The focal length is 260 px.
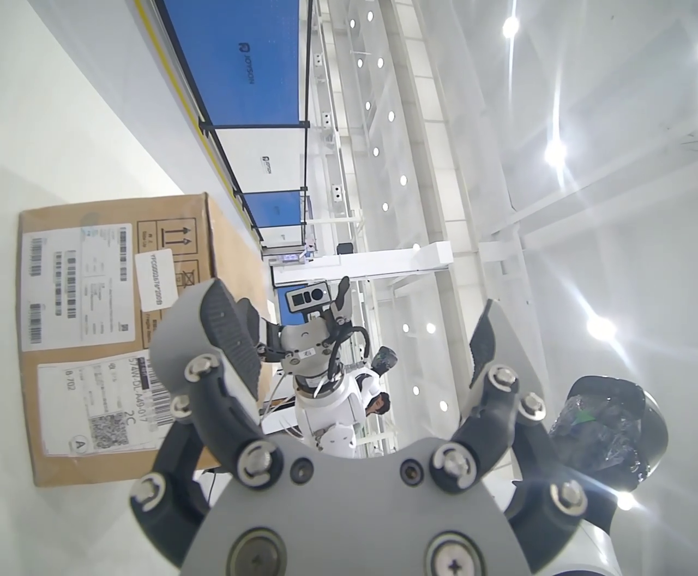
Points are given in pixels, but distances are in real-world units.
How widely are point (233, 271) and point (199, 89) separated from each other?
295.3 cm

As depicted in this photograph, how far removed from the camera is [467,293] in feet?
20.527

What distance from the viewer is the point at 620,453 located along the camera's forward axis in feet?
1.297

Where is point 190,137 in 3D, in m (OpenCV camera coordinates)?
(-1.530, -1.376, 2.300)

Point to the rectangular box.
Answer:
(191, 218)

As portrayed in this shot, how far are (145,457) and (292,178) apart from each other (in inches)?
161.72

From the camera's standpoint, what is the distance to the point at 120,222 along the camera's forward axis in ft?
0.690

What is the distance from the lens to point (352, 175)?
7922 millimetres

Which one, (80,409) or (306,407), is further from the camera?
(306,407)

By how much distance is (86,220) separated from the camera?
205 mm

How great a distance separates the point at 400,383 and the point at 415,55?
8672 millimetres

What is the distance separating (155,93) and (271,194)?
2.468 m

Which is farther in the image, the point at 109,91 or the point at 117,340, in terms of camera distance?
the point at 109,91

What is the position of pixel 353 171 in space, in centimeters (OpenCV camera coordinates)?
(-9.1, -355.9, 792.2)

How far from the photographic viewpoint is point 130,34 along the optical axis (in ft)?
4.493

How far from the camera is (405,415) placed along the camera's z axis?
7098 mm

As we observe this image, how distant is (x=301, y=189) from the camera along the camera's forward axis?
4135mm

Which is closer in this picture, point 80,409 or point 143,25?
point 80,409
